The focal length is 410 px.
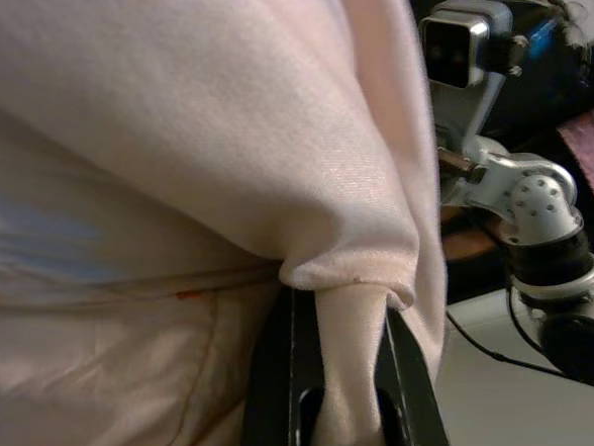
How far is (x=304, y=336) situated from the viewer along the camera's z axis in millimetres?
73

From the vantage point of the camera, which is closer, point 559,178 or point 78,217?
point 78,217

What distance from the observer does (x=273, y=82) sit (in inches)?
2.41

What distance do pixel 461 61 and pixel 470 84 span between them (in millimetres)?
14

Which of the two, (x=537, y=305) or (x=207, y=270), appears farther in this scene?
(x=537, y=305)

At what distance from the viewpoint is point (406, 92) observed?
87 millimetres

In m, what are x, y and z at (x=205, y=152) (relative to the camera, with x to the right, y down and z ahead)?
(-0.014, -0.011, 0.062)

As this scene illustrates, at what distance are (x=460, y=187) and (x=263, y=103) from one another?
26.3 cm

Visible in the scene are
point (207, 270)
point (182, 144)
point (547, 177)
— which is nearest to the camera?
point (182, 144)

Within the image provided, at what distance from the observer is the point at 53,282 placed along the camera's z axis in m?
0.082

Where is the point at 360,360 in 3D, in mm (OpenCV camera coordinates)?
(10, 22, 67)

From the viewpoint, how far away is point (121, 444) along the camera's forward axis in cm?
8.0

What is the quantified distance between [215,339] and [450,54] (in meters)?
0.224

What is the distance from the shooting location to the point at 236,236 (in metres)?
0.077

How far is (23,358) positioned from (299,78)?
79 mm

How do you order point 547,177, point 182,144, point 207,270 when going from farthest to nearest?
1. point 547,177
2. point 207,270
3. point 182,144

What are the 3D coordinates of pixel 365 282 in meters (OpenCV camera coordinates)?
(0.012, 0.011, 0.073)

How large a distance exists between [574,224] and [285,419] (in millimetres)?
323

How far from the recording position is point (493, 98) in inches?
9.74

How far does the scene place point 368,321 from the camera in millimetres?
70

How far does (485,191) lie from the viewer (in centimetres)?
30.6

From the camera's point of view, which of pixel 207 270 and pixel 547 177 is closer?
pixel 207 270

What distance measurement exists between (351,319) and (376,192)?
0.072 feet
